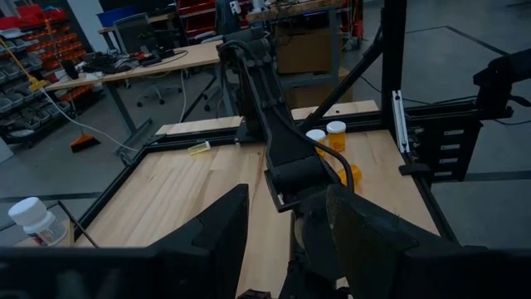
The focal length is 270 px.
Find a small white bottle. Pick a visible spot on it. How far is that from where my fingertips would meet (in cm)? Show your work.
Where the fingertips would meet: pixel (292, 198), depth: about 11.0 cm
Small white bottle: pixel (28, 213), depth: about 33.3 cm
Ahead = object depth - fingertip depth = 33.3 - 11.0 = 22.3 cm
Right of the fingertips: about -31.0 cm
Down from the fingertips: about 5.8 cm
Total distance = sqrt(ahead^2 + right^2 + down^2) = sqrt(22.3^2 + (-31.0)^2 + 5.8^2) = 38.6 cm
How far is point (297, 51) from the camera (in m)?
2.322
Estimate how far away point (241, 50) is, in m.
0.380
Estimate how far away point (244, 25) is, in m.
2.465
